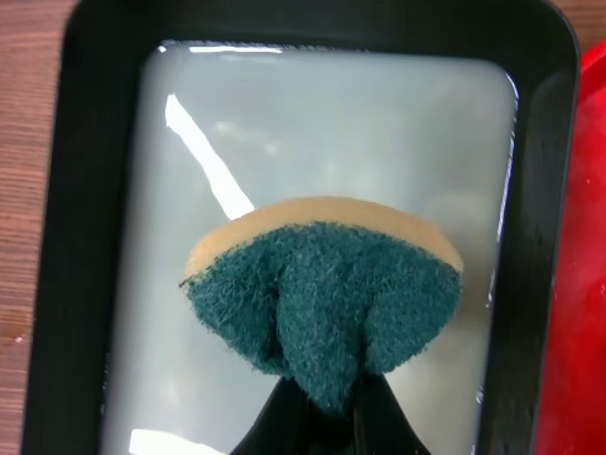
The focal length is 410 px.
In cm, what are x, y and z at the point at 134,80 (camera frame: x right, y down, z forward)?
(-7.8, -6.9, 19.8)

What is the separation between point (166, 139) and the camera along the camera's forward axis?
0.199 metres

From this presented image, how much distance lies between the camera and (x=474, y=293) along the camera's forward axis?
0.549ft

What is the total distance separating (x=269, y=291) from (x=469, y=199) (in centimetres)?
12.0

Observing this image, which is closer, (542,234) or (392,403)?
(392,403)

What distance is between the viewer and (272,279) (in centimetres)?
7.9

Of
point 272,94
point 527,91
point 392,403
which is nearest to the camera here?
point 392,403

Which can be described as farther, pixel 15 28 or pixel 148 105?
pixel 15 28

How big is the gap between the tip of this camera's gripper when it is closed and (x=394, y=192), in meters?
0.100

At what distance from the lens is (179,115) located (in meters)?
0.197

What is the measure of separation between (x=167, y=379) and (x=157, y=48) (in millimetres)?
156

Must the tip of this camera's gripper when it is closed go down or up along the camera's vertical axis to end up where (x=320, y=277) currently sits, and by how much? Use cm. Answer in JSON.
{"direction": "up", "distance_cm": 2.5}

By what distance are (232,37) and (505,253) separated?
151 millimetres

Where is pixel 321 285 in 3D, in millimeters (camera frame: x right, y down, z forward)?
(4, 11, 76)

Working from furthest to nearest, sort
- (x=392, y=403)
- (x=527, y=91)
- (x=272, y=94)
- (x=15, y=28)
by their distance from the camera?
(x=15, y=28) > (x=272, y=94) > (x=527, y=91) > (x=392, y=403)

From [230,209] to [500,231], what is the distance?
0.390 ft

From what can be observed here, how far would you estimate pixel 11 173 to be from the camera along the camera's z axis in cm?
22.1

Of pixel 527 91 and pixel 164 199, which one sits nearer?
pixel 527 91

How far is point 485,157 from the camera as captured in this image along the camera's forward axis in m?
0.167

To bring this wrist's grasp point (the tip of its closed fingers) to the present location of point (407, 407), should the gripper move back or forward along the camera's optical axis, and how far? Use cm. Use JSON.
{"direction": "forward", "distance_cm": 7.9}

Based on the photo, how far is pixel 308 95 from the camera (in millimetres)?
184

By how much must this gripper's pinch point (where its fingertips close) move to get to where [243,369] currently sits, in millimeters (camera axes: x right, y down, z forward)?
(-34, 31, 96)

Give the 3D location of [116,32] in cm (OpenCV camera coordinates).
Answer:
(-7.8, -8.2, 17.9)

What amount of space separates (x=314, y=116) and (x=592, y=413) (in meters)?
0.172

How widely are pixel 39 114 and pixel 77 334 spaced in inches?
4.52

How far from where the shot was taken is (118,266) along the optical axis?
202 mm

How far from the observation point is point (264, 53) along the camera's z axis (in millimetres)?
188
